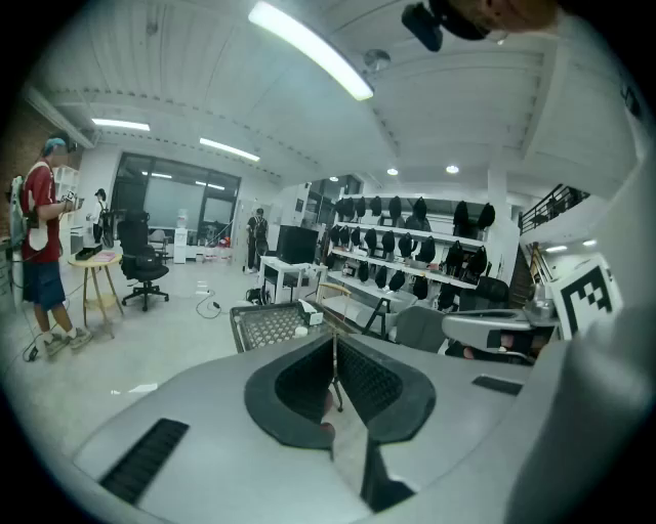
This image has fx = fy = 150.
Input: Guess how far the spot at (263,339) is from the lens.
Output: 670 millimetres.
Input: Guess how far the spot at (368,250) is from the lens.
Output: 2059 millimetres.
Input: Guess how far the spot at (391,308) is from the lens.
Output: 1673 millimetres.
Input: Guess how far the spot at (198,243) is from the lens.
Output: 3403 millimetres.
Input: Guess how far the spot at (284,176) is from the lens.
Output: 4316 millimetres.
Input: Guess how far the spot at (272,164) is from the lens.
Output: 3482 millimetres.
